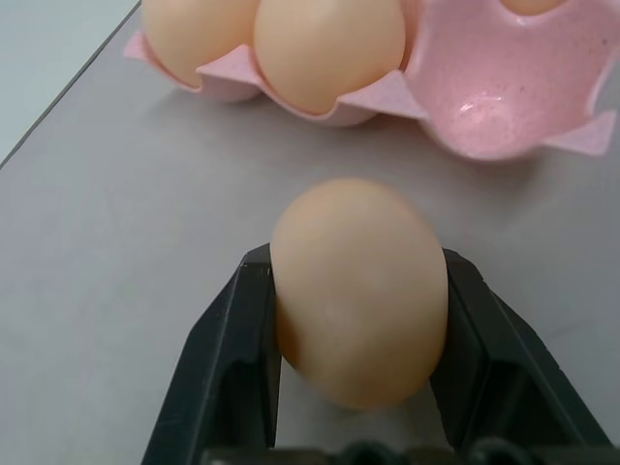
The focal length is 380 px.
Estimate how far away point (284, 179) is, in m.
0.121
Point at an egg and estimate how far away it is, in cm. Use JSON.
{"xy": [360, 275], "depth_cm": 6.9}
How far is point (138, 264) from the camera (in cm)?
11.9
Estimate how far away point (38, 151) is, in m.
0.156
